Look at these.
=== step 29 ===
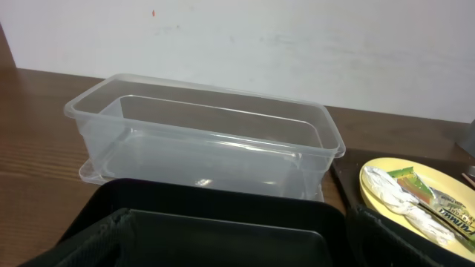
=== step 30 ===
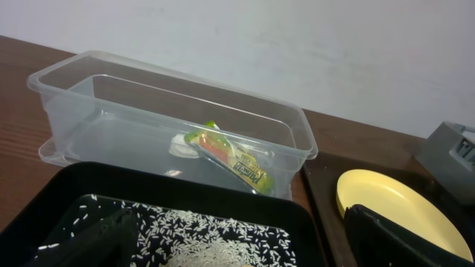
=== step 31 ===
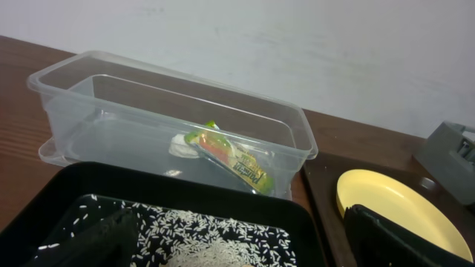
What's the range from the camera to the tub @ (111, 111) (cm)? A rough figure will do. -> 24
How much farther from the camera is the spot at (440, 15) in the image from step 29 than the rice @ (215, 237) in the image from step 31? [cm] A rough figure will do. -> 25
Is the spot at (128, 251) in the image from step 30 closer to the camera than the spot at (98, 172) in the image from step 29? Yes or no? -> yes
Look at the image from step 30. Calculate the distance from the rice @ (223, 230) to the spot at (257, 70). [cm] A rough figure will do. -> 41
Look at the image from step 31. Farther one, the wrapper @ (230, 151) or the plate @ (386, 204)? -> plate
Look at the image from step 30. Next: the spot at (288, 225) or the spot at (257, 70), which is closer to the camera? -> spot at (288, 225)
